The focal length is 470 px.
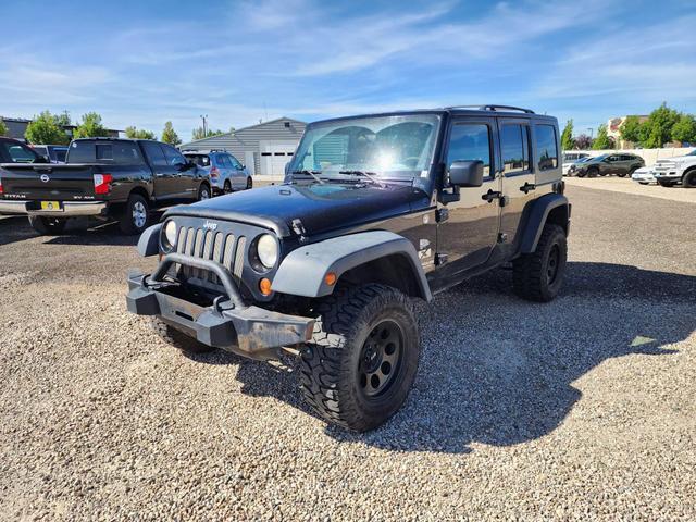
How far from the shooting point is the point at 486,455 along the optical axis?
8.43 feet

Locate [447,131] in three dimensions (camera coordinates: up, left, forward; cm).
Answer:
(97, -74, 353)

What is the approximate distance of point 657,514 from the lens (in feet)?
6.97

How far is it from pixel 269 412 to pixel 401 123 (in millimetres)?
2309

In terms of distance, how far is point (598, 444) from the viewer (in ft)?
8.64

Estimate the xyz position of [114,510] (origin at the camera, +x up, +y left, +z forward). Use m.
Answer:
(-1.15, 1.08, 2.19)

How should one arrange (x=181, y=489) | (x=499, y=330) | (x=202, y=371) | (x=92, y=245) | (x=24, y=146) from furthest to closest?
(x=24, y=146) > (x=92, y=245) > (x=499, y=330) > (x=202, y=371) > (x=181, y=489)

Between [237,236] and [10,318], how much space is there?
133 inches

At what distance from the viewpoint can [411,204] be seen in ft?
10.7

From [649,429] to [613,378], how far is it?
0.62m

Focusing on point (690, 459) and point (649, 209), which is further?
point (649, 209)

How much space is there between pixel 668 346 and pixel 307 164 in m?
3.35

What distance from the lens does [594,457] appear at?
2.52 m

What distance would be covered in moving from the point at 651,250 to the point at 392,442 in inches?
272

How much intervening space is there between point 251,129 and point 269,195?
39097mm

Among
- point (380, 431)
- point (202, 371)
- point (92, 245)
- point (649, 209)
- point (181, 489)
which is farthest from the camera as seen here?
point (649, 209)

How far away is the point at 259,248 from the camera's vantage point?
268 centimetres

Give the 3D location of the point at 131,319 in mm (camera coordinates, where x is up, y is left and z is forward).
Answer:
(-560, 2088, 4566)

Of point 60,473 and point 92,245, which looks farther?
point 92,245

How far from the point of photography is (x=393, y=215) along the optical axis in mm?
3123

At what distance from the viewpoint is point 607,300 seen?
16.7 ft

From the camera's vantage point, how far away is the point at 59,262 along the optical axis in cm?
696

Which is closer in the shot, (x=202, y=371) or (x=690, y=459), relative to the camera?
(x=690, y=459)
